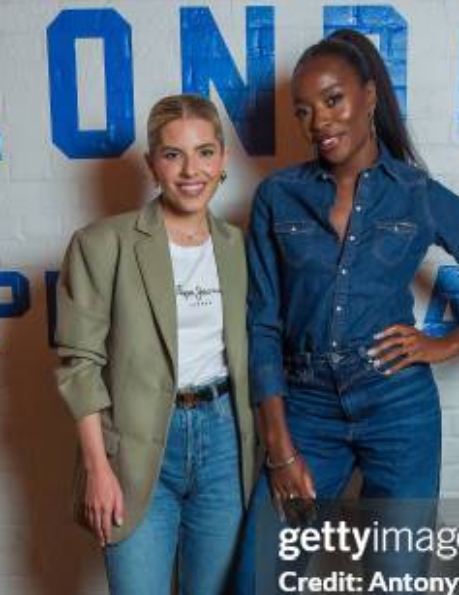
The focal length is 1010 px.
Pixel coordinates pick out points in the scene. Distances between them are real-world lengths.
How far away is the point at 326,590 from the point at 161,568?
0.91 m

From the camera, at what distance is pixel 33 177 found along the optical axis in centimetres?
293

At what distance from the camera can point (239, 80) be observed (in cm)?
287

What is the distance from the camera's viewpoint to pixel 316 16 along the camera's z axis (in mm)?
2846

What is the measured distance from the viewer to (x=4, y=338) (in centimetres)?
300

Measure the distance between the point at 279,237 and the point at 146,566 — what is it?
2.75 feet

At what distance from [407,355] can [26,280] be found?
1.17m

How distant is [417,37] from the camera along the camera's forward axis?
9.35 feet

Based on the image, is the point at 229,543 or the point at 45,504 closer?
the point at 229,543

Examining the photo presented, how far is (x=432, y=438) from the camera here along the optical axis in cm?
248

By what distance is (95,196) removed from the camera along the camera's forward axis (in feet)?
9.60

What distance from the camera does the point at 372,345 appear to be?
2.40 m

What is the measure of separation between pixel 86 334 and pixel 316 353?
556 millimetres

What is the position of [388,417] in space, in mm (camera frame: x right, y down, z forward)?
(387, 292, 2421)

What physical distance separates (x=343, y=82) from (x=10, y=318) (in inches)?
49.0

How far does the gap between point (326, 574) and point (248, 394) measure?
36.1 inches

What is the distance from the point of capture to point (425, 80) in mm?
2861

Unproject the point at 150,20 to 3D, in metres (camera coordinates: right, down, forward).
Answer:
(-0.22, -0.77, 2.86)

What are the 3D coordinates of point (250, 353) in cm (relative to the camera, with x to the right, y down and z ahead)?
(5, 14, 243)

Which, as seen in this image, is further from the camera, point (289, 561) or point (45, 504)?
point (45, 504)
